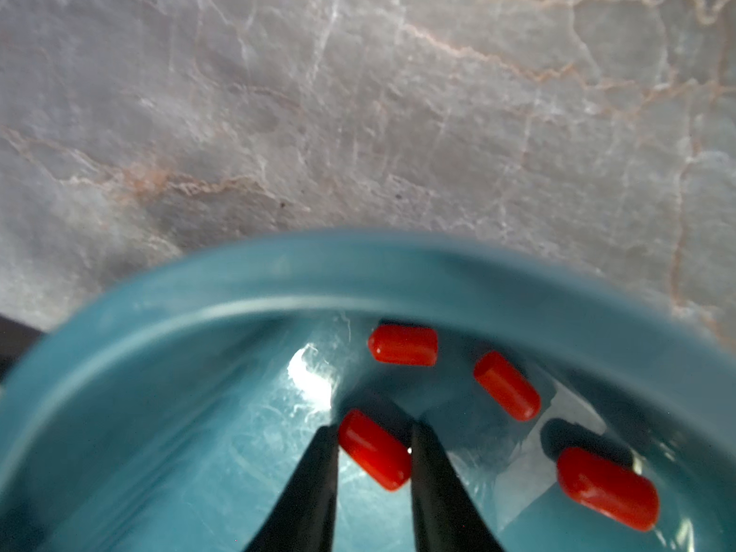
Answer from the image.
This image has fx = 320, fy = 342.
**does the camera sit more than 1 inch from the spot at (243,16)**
yes

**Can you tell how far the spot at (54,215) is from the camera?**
4.1 inches

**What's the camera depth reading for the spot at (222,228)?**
3.7 inches

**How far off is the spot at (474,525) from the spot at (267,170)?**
3.6 inches

